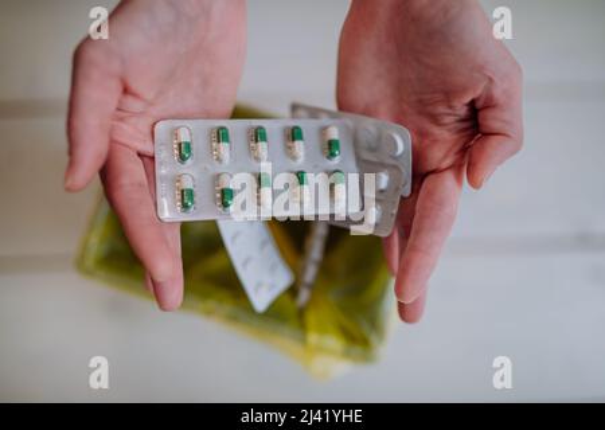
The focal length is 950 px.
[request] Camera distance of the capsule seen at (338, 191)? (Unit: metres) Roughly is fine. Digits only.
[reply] 0.42
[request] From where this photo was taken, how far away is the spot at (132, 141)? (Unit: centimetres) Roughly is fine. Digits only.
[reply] 40
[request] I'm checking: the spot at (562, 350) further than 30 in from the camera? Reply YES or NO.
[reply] NO
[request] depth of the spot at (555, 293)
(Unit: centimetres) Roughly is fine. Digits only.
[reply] 48
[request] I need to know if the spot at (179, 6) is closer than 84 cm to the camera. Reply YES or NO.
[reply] YES
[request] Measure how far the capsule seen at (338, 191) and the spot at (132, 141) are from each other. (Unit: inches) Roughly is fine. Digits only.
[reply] 4
